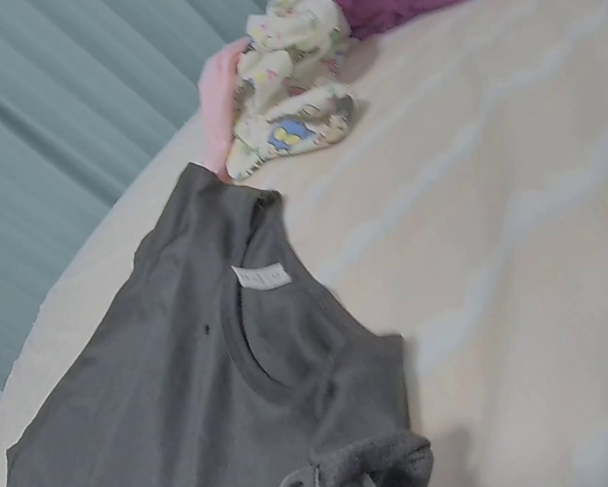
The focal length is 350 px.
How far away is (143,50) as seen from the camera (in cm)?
132.7

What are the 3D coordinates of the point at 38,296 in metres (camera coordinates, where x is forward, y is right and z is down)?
(1.678, -1.501, 0.254)

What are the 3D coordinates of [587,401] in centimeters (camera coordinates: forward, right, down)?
(7.3, 7.9, 4.1)

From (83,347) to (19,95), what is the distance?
57.24 inches

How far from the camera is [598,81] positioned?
136mm

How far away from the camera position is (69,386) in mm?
363

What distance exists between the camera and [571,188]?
11.6 cm

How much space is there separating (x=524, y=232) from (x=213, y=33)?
5.312 ft

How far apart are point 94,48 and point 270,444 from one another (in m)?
1.681

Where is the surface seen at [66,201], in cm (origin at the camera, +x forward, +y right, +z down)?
(150.5, -113.7, -23.0)

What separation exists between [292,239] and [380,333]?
0.110 m

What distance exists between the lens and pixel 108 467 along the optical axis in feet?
0.690

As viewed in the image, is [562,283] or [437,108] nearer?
[562,283]

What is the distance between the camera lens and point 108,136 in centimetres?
144.1

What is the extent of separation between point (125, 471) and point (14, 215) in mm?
1833

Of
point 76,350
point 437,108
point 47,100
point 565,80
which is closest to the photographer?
point 565,80

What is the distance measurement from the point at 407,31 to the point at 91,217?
168.8 cm

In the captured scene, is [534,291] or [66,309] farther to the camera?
[66,309]

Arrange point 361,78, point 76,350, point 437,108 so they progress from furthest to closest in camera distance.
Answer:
point 76,350 → point 361,78 → point 437,108

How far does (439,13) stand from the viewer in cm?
33.0

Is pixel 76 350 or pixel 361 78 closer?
pixel 361 78

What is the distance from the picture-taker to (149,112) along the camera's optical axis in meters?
1.454

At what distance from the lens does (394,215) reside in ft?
0.596
